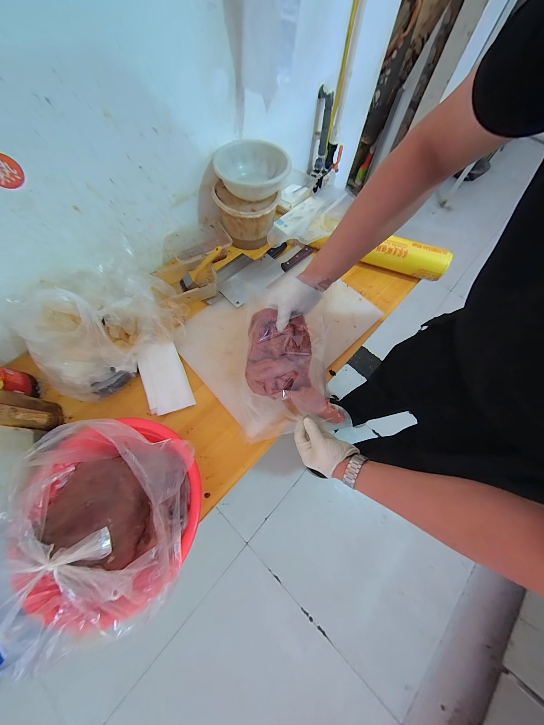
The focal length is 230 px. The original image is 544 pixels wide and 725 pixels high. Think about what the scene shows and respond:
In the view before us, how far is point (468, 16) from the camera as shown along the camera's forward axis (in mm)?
1132

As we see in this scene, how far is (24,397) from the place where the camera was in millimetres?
461

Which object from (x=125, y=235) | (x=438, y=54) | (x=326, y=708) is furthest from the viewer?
(x=438, y=54)

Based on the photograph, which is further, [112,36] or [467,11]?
[467,11]

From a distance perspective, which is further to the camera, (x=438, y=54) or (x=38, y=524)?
(x=438, y=54)

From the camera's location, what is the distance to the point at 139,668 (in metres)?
0.854

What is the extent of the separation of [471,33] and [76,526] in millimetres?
2513

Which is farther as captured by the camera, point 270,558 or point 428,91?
point 428,91

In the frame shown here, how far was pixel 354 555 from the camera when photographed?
1.079 meters

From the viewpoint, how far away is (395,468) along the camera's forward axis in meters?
0.382

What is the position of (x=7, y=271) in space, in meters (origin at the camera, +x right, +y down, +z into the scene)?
(-0.518, -0.178, 0.452)

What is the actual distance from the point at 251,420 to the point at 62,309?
1.356ft

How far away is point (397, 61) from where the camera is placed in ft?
4.594

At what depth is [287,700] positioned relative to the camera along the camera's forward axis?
83.6 cm

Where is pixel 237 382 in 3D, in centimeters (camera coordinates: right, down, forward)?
(-8.3, 4.8, 55.4)

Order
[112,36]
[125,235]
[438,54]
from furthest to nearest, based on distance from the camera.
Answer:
[438,54] > [125,235] > [112,36]

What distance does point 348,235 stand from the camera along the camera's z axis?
0.399m

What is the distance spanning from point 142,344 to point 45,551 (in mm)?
374

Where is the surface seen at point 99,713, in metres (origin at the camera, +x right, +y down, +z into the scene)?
(-0.603, 1.224, 0.804)

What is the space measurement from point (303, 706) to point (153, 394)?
1.264m

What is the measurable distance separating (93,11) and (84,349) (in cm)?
43.3

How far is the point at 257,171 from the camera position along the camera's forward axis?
65.7 cm

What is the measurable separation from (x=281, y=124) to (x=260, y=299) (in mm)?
548
